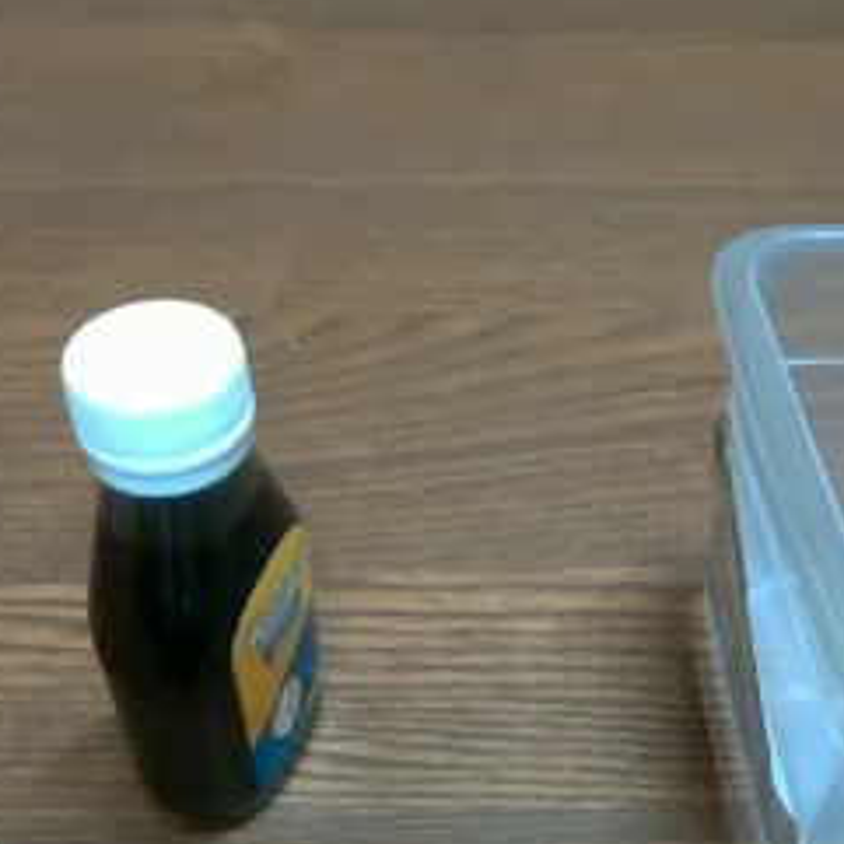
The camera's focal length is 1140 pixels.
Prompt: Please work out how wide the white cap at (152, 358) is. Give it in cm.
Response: Around 2.8 centimetres, I'd say.

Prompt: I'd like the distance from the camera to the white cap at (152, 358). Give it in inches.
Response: 7.3 inches from the camera.

